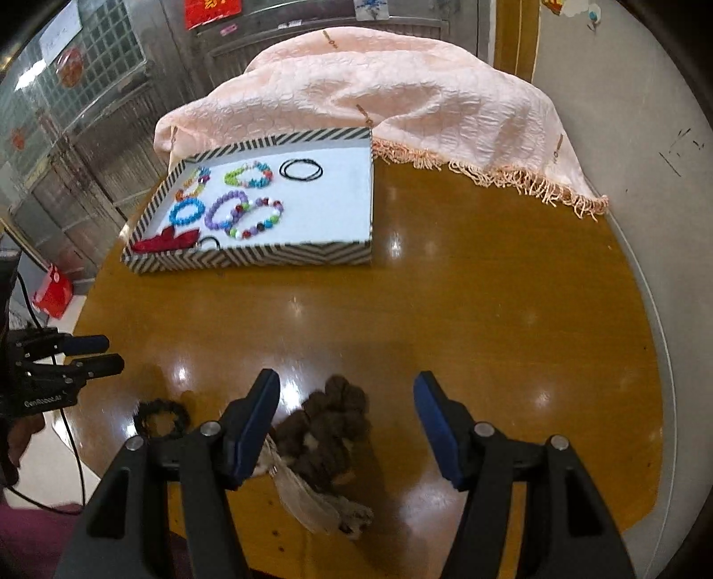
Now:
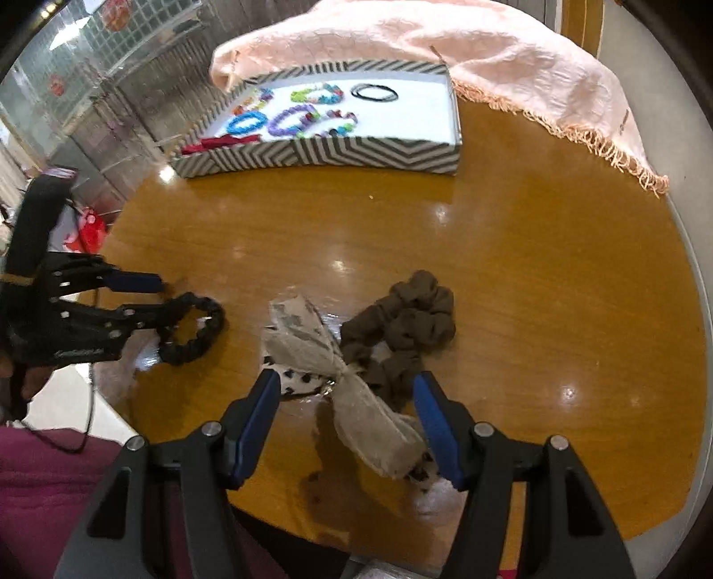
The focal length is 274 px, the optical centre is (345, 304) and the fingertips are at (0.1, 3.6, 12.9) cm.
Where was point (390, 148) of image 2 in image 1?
[306, 251]
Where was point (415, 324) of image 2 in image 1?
[330, 424]
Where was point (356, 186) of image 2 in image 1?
[283, 287]
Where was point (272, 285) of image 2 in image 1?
[224, 389]
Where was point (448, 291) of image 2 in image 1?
[358, 390]
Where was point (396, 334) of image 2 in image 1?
[317, 433]
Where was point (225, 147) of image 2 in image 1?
[167, 252]
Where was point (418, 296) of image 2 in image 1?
[330, 402]
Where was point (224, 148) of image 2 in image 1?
[167, 253]
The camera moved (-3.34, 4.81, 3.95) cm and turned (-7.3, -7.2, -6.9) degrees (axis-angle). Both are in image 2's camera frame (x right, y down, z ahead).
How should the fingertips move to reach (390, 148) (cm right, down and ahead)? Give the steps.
In image 1: (306, 251)
Lens distortion: too large to triangulate
Depth by eye ≈ 19.9 cm
Right of the camera ≈ 3.7 cm
Down from the camera ≈ -13.0 cm
Offset = (right, down, depth) - fingertips = (3.7, -13.0, 19.9) - (0.1, 3.6, 12.9) = (3.6, -16.6, 7.0) cm
Between the fingers? no
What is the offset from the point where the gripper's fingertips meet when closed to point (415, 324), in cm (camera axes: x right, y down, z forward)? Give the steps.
In image 1: (330, 424)
Lens distortion: too large to triangulate
Depth by eye ≈ 14.7 cm
Right of the camera = (x - centre x) · depth / focal length = (415 - 345) · 14.7 / 274 = 3.8 cm
Down from the camera = (y - centre y) · depth / focal length = (324 - 304) · 14.7 / 274 = 1.1 cm
Offset = (right, down, depth) - fingertips = (3.8, 1.1, 14.7) - (0.1, 3.6, 12.9) = (3.7, -2.5, 1.8) cm
Between the fingers? no
